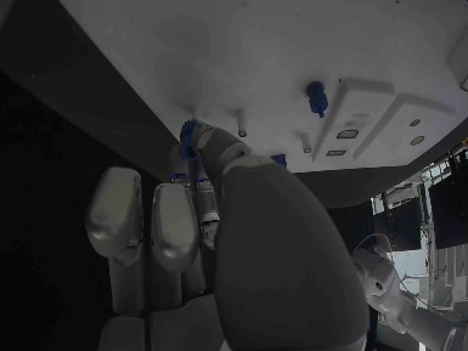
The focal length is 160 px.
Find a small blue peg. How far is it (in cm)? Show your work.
Location: (315, 94)
Edge pixels: (313, 81), (321, 116)
Span in the image = sqrt((321 - 313)^2 + (116 - 81)^2) = 36 px
True span: about 2.4 cm
Depth = focal length * true span / span in the image = 160 * 2.4 / 36 = 10.7 cm
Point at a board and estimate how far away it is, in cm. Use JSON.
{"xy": [286, 40], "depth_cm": 7.8}
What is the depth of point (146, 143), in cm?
17.7
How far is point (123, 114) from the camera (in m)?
0.13
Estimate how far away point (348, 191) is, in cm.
37.7
